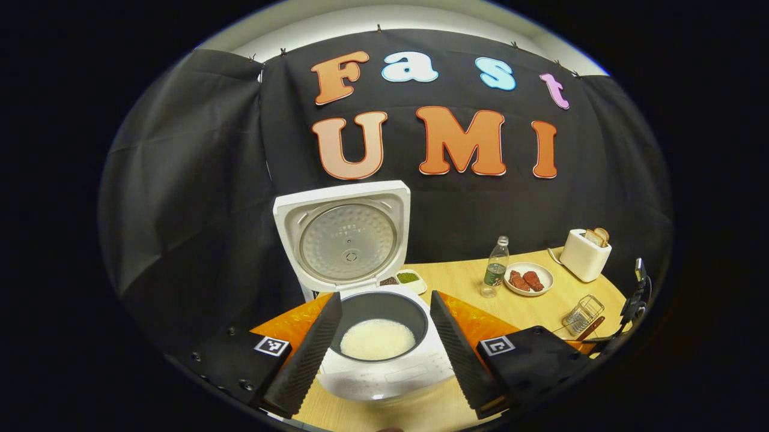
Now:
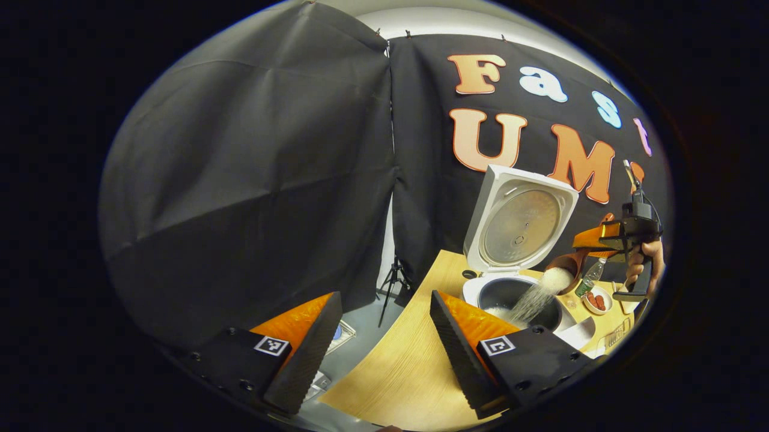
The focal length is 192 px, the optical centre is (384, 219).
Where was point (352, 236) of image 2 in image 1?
[252, 271]
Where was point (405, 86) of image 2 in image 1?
[271, 111]
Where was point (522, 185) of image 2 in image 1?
[313, 208]
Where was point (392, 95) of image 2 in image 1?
[261, 124]
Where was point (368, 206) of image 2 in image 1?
[258, 239]
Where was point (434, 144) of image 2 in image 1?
[308, 162]
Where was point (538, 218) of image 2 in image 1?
[360, 231]
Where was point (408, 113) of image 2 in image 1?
[276, 138]
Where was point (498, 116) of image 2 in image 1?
[357, 118]
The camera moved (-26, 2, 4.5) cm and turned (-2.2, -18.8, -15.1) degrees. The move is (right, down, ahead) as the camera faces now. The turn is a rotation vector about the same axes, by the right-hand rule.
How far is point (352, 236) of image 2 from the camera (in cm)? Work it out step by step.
Same point in image 1: (252, 271)
Lens distortion: too large to triangulate
Depth by eye ≈ 83.6 cm
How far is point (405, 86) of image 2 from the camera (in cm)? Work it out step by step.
Same point in image 1: (271, 111)
Lens distortion: too large to triangulate
Depth by eye ≈ 78.6 cm
